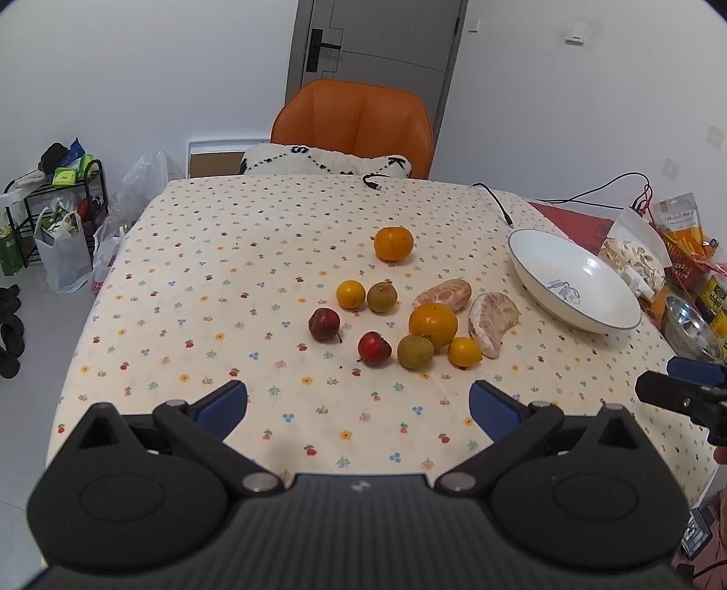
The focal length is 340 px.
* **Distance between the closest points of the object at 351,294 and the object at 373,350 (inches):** 1.8
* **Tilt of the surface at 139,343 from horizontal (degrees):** 0
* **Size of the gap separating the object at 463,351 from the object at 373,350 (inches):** 2.0
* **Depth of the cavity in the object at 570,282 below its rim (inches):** 1.3
